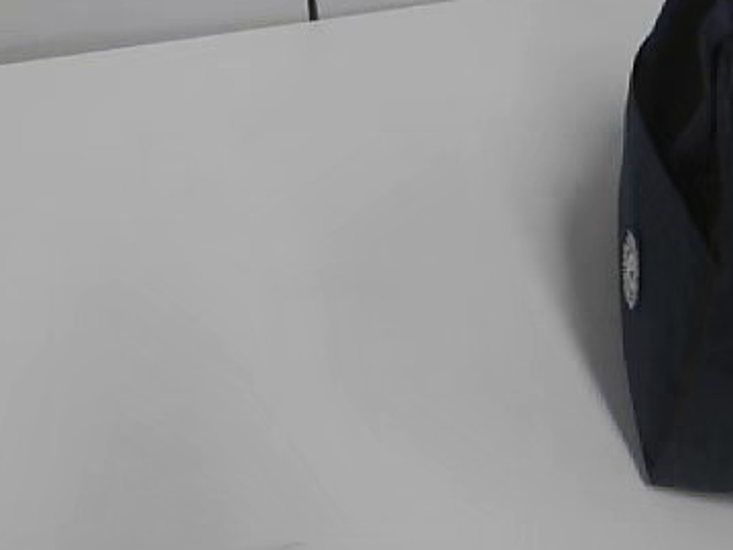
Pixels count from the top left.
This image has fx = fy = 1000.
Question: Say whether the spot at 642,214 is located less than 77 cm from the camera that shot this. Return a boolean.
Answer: True

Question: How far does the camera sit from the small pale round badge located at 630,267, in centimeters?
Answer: Approx. 43.5 cm

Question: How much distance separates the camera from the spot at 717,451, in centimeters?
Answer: Approx. 38.6 cm

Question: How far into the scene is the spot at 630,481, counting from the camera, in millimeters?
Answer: Approx. 421 mm

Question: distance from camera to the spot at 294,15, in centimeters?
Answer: Approx. 68.7 cm

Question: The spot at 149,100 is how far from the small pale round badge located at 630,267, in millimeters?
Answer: Approx. 325 mm

